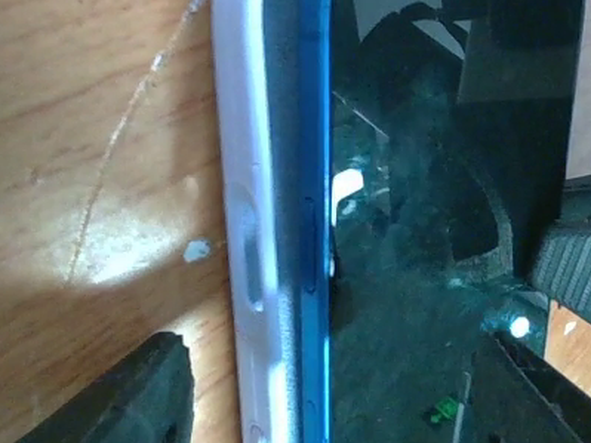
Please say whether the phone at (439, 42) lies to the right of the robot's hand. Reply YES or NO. YES
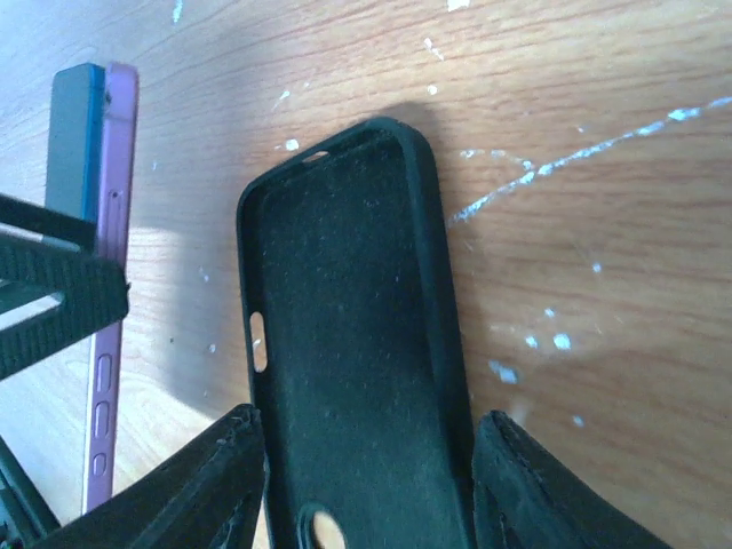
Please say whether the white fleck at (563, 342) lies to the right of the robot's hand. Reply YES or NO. YES
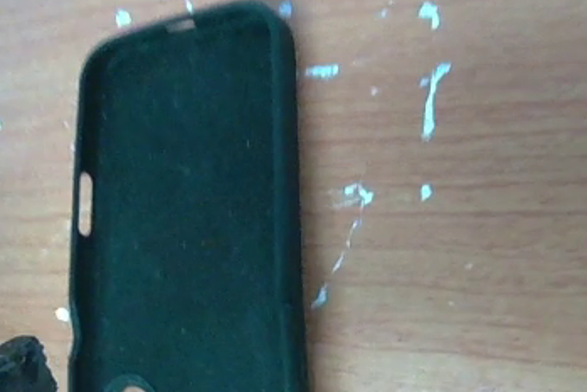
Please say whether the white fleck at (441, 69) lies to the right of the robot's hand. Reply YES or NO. YES
